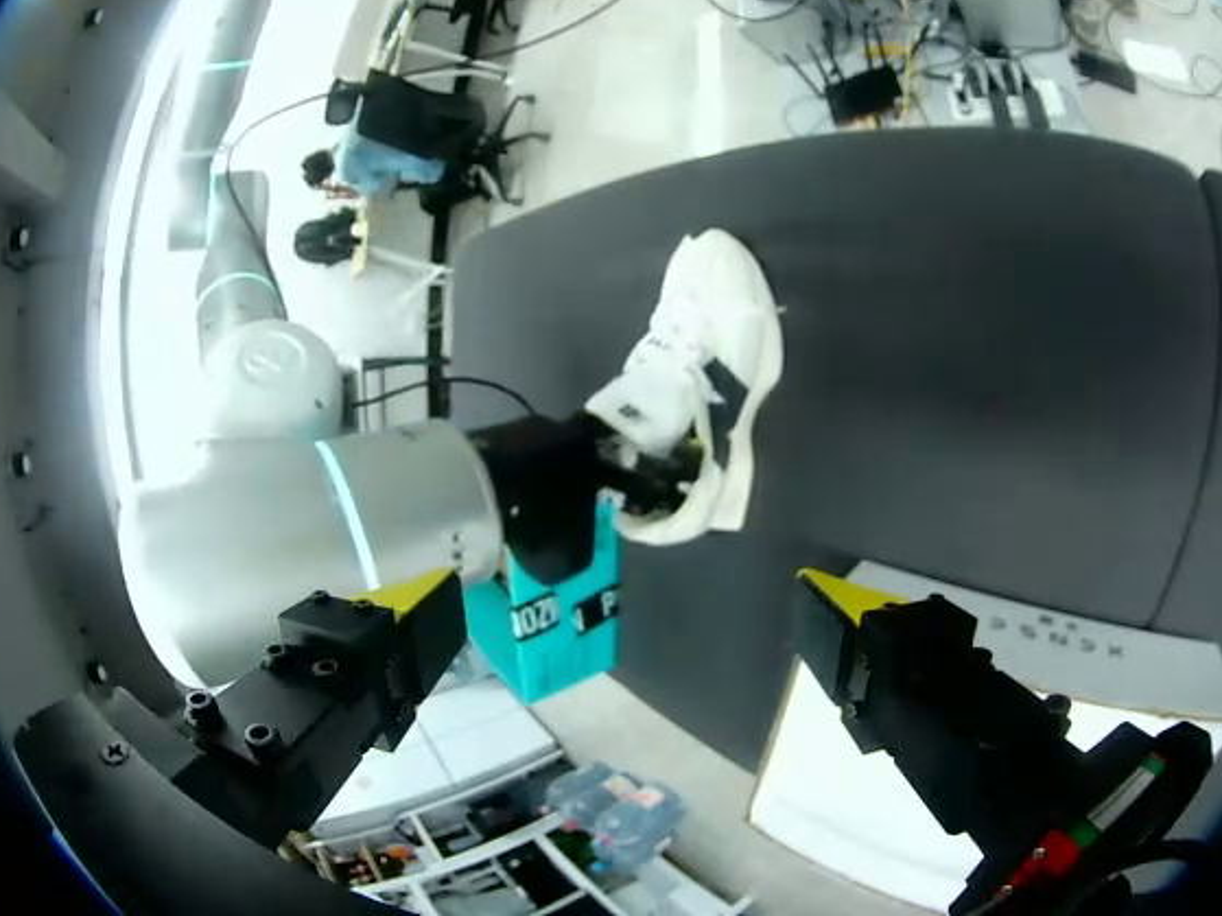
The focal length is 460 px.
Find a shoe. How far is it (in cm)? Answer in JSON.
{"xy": [665, 403], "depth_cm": 36.6}
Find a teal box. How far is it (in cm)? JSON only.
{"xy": [545, 637], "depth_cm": 51.9}
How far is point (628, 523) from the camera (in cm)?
41.1
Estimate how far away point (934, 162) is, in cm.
26.3
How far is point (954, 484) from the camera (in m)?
0.282
